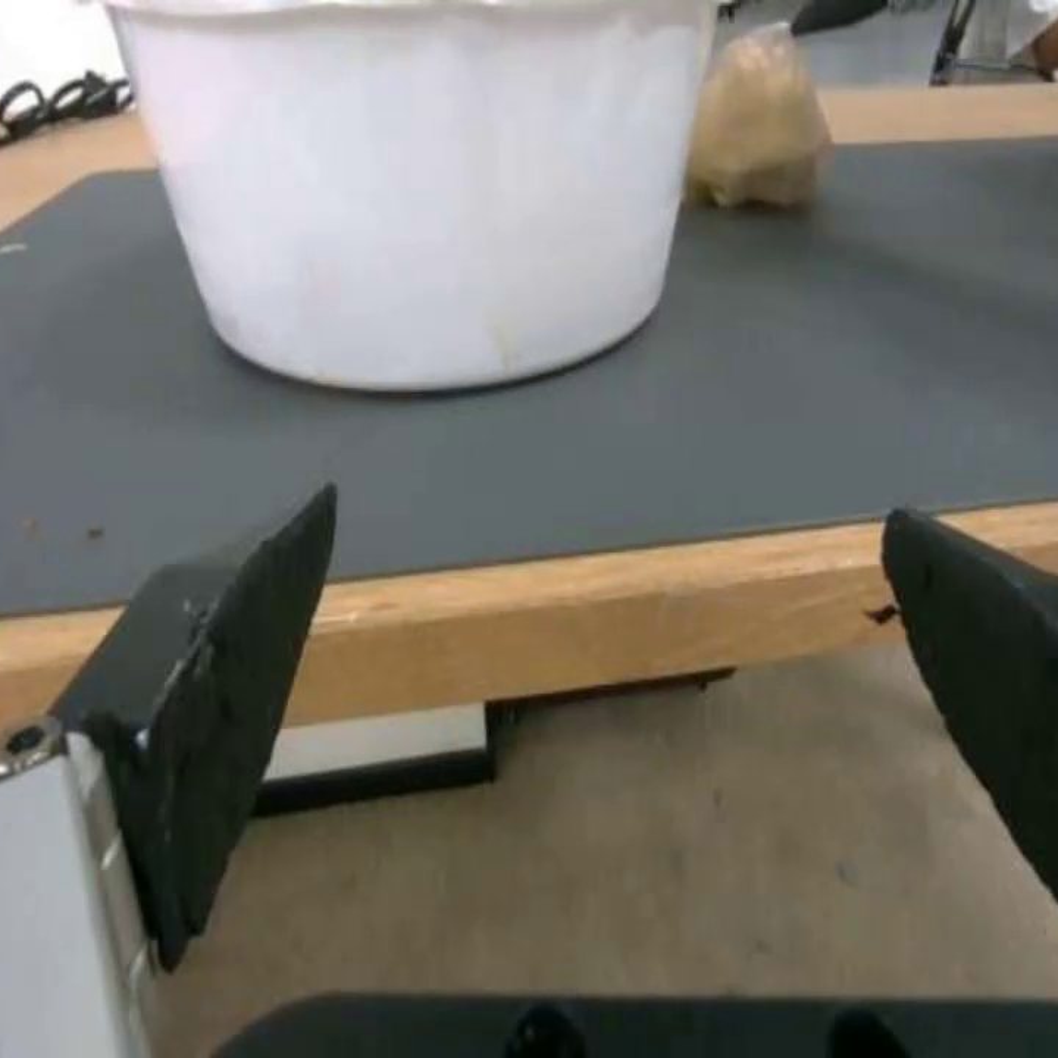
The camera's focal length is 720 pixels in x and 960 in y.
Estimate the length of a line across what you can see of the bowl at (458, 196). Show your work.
True size ≈ 18.6 cm
Opposite edges: (168, 196), (682, 196)
Apparent size = 682 − 168 = 514 px
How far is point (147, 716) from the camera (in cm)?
7.5
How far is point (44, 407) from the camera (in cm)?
24.6
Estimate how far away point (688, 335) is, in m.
0.289
